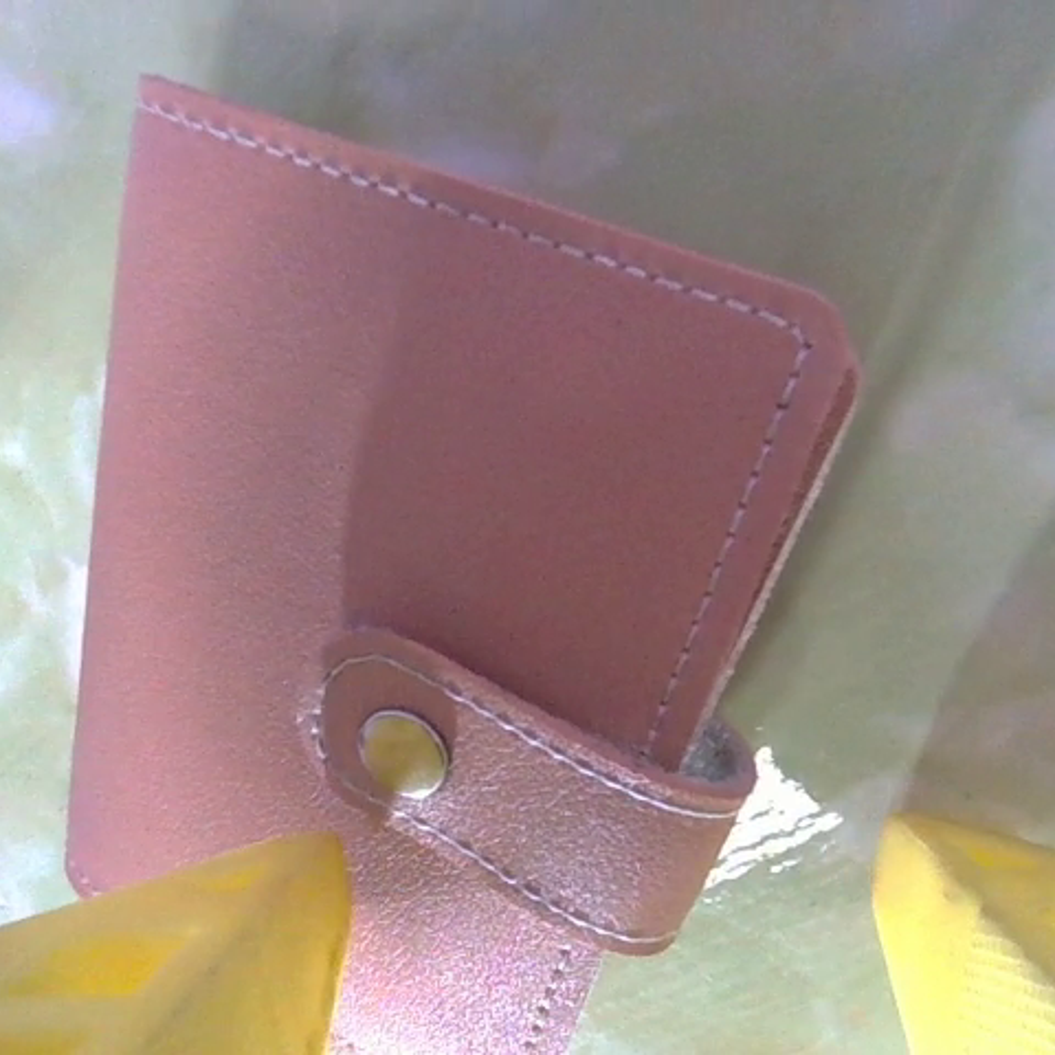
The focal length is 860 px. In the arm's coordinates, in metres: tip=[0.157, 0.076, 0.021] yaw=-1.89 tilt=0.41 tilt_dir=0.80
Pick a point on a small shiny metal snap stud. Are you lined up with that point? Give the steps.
Small shiny metal snap stud: pixel (401, 748)
Spot straight below the gripper: (611, 864)
Gap right in the picture ≈ -0.018 m
Gap up in the picture ≈ 0.016 m
Picture right, in the arm's axes = (cos(yaw), sin(yaw)) = (cos(-1.89), sin(-1.89)) = (-0.314, -0.949)
Picture up, in the arm's axes = (-sin(yaw), cos(yaw)) = (0.949, -0.314)
Move = gap right × picture right + gap up × picture up = -0.018 × (-0.314, -0.949) + 0.016 × (0.949, -0.314) = (0.021, 0.012) m
Goal = tip + move = (0.157, 0.076) + (0.021, 0.012) = (0.178, 0.088) m
Length of the move = √(0.021² + 0.012²) = 0.024 m
Lined up (within 0.02 m)? 0.024 ≥ 0.02, so no
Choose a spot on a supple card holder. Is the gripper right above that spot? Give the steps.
Supple card holder: pixel (464, 456)
Spot straight below the gripper: (611, 864)
Gap right in the picture ≈ -0.010 m
Gap up in the picture ≈ 0.046 m
Picture right, in the arm's axes = (cos(yaw), sin(yaw)) = (cos(-1.89), sin(-1.89)) = (-0.314, -0.949)
Picture up, in the arm's axes = (-sin(yaw), cos(yaw)) = (0.949, -0.314)
Move = gap right × picture right + gap up × picture up = -0.010 × (-0.314, -0.949) + 0.046 × (0.949, -0.314) = (0.047, -0.005) m
Goal = tip + move = (0.157, 0.076) + (0.047, -0.005) = (0.204, 0.071) m
Length of the move = √(0.047² + (-0.005)²) = 0.047 m
Lined up (within 0.02 m)? 0.047 ≥ 0.02, so no
